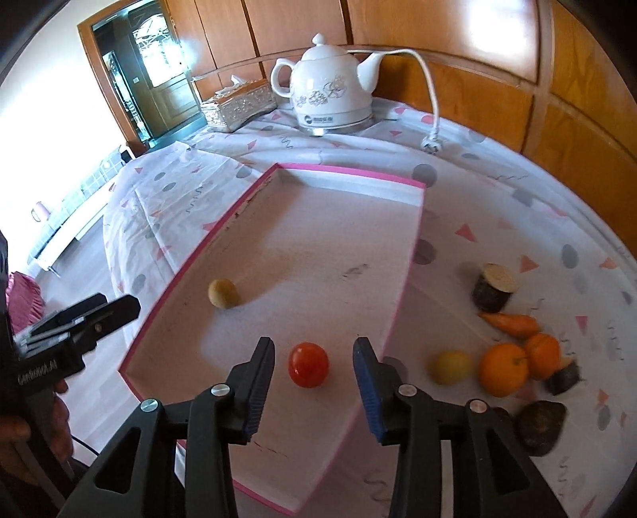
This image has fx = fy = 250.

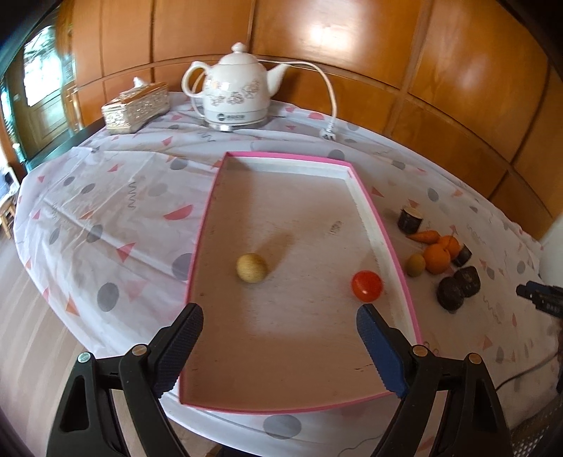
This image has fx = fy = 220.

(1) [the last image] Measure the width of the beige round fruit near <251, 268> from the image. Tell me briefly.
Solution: Around 1.1 inches, I'd say.
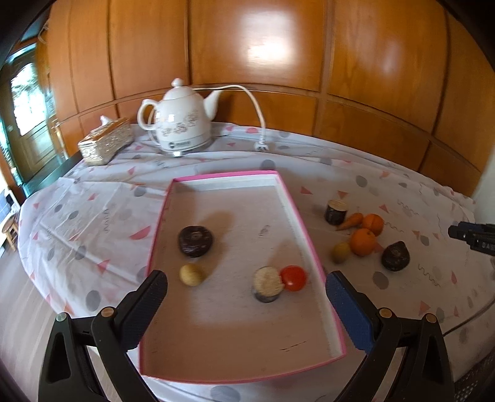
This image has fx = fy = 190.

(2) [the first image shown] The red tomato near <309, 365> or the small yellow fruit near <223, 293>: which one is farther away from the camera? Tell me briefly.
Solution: The small yellow fruit, I'd say.
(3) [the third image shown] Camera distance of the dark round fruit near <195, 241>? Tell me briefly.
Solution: 8.9 inches.
